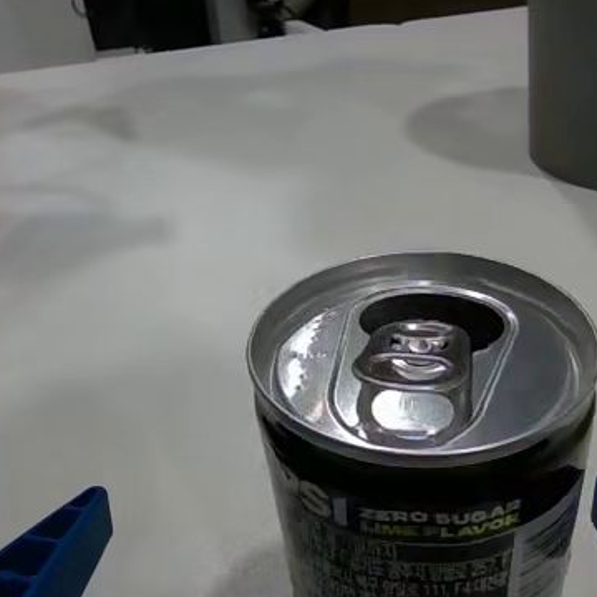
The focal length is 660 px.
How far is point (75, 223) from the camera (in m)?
0.385
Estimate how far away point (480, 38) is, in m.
0.787
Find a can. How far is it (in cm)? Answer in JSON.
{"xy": [428, 463], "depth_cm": 7.7}
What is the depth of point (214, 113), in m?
0.579
